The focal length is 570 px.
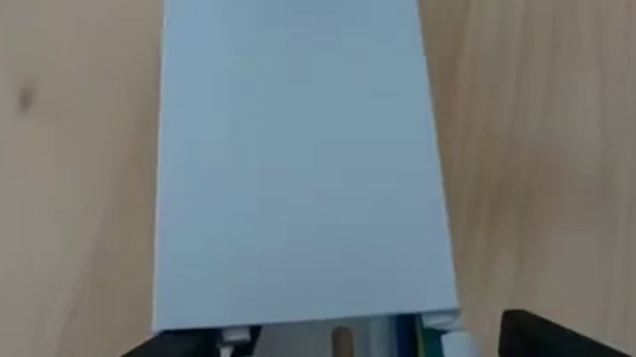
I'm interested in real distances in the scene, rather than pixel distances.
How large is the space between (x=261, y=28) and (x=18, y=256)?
9.1 cm

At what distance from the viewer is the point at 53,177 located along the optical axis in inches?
6.05

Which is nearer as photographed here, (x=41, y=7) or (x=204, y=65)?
(x=204, y=65)

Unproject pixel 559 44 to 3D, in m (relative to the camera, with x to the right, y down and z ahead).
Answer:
(0.066, -0.036, 0.157)

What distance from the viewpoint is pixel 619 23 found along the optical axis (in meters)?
0.159

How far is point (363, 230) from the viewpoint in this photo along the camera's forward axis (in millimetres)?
91

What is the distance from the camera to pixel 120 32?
17.1cm

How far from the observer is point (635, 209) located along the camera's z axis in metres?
0.137

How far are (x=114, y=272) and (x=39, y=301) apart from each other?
0.067 feet

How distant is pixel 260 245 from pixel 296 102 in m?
0.027

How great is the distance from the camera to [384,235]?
0.091 metres

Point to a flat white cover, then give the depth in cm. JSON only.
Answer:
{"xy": [300, 126], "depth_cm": 9.9}

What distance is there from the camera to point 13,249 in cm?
14.6

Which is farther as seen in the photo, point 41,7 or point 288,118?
point 41,7

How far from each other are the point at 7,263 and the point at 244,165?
0.285 feet

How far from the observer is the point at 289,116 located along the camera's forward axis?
0.100 m

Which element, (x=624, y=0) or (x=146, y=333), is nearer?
(x=146, y=333)

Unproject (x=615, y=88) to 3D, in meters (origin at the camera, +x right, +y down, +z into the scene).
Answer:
(0.078, -0.023, 0.151)
